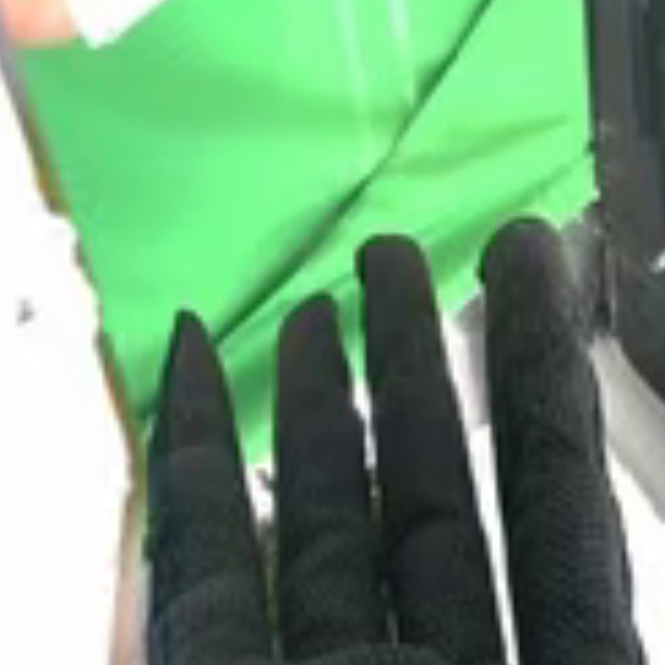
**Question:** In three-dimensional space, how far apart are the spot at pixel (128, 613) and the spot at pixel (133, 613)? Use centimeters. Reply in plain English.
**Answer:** In the real scene, the spot at pixel (128, 613) and the spot at pixel (133, 613) are separated by 1.7 cm, point to point.

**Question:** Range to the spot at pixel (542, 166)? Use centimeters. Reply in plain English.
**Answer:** From the lens, the spot at pixel (542, 166) is about 140.9 cm away.

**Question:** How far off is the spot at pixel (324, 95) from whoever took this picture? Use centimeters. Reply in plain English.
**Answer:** In this image, the depth of the spot at pixel (324, 95) is roughly 120.9 cm.

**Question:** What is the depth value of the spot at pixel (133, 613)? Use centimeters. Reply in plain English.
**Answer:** The z-distance from the camera to the spot at pixel (133, 613) is 42.6 cm.

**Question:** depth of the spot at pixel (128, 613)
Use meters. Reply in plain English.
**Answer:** The spot at pixel (128, 613) appears at a camera distance of 0.409 m.

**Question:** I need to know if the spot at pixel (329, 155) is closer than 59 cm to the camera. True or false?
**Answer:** false

